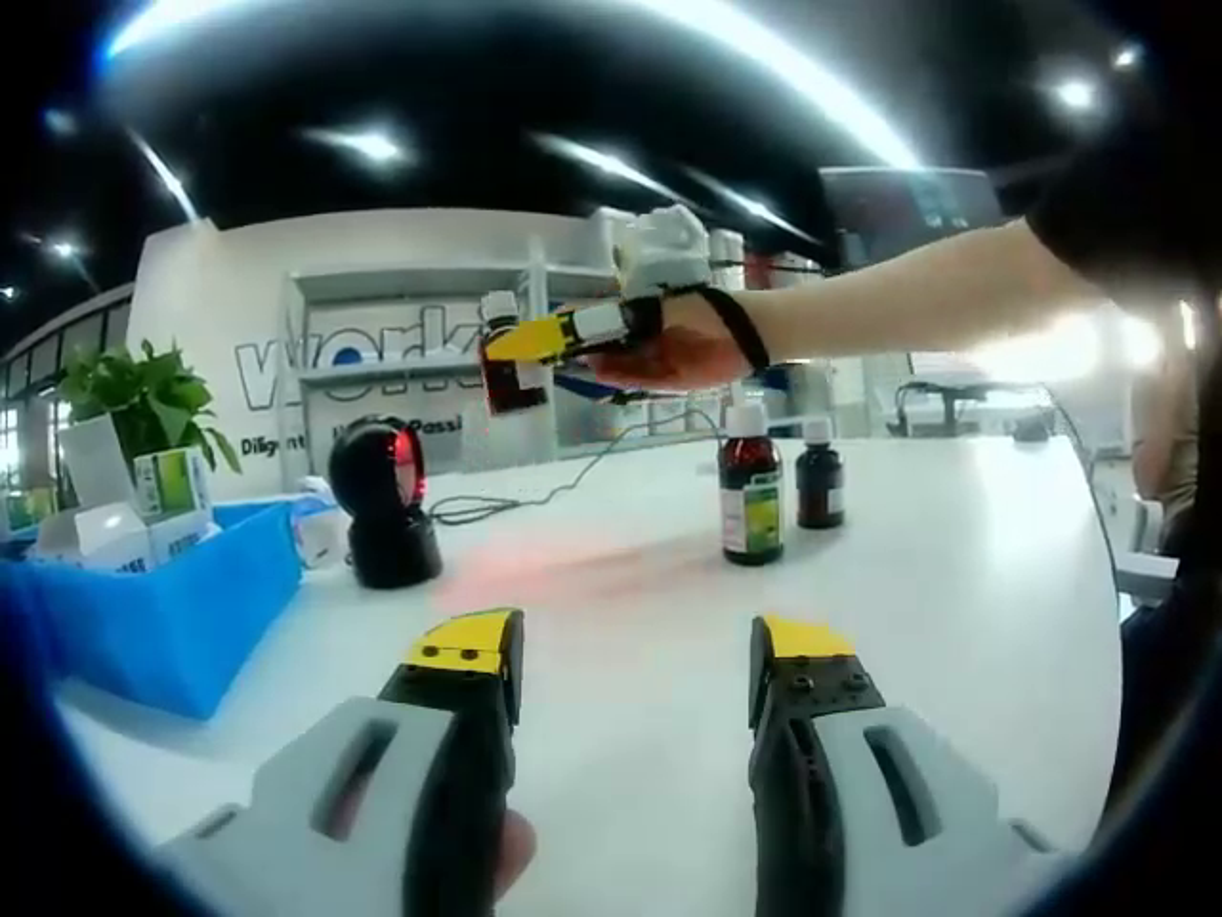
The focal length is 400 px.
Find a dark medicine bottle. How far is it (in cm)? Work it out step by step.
Position in the image: (749, 459)
Endpoints: (750, 405), (750, 564)
Size in pixels = 564 - 405 = 159 px
Physical size ~ 11.3 cm
Depth = focal length * physical size / size in pixels = 400 * 11.3 / 159 = 28.4 cm
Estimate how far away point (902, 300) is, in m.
0.243
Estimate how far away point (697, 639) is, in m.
0.186
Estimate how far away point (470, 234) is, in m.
2.519
